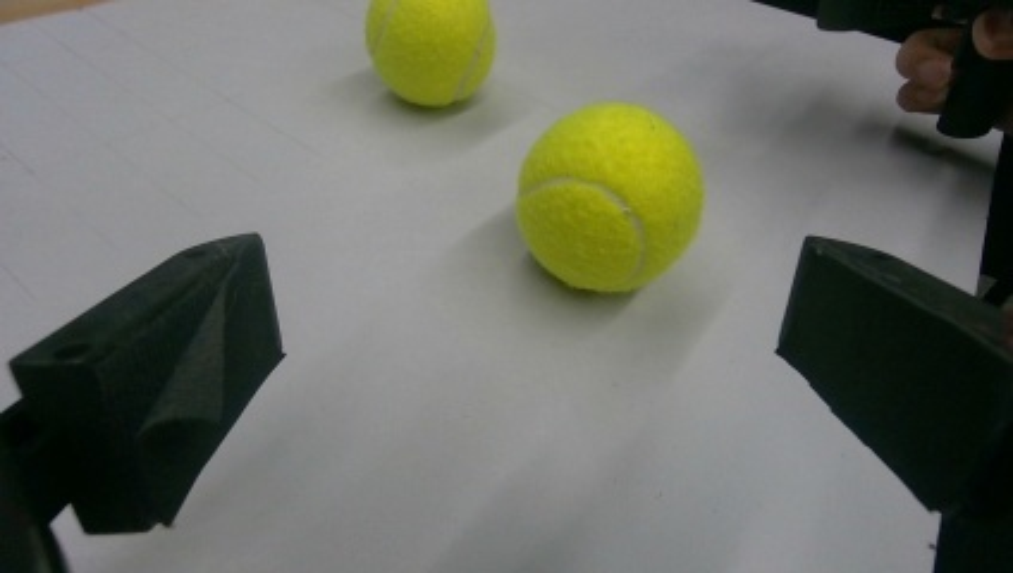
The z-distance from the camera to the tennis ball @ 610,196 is 6.2 in.
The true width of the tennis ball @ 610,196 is 2.4 in.
